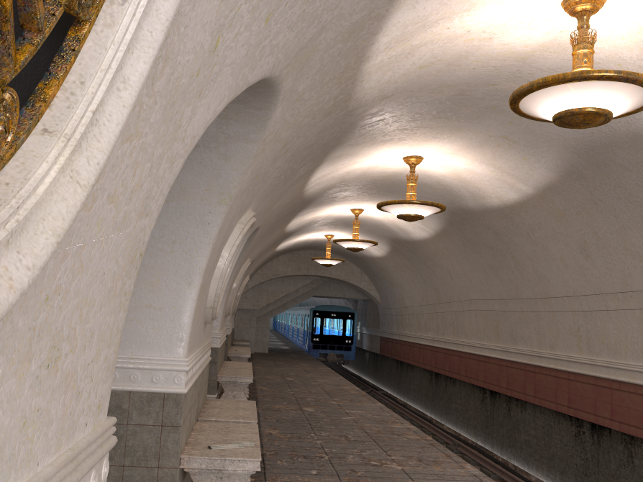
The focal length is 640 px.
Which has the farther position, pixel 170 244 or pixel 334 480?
pixel 334 480

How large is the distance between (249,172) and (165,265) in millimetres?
950

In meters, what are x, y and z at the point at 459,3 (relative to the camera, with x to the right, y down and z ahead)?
(0.95, -1.64, 4.43)

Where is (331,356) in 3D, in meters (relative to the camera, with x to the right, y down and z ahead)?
(0.46, 5.15, 28.41)

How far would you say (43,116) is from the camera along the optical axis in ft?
3.06

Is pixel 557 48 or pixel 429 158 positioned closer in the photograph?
pixel 557 48

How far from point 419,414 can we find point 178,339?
48.5 ft

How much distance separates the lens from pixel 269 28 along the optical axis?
250 cm

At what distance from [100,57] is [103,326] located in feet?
3.26

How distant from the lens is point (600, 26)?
5097 mm

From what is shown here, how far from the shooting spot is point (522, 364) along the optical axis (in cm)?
1193

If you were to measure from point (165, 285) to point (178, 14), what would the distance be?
349cm

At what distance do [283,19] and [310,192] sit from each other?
308 inches

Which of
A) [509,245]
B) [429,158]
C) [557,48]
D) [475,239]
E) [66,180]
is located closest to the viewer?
[66,180]

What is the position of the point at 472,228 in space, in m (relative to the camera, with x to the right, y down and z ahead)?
(2.82, -0.24, 12.05)

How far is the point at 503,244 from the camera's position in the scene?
11.4m

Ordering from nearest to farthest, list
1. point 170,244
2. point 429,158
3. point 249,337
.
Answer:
point 170,244 → point 429,158 → point 249,337

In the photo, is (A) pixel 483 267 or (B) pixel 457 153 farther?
(A) pixel 483 267

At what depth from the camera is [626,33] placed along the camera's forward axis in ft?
16.8

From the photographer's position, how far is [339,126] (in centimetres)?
654

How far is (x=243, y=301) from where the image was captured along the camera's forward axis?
24.1 m

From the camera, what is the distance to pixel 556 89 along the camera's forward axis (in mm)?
4367

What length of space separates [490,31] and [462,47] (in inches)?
11.8
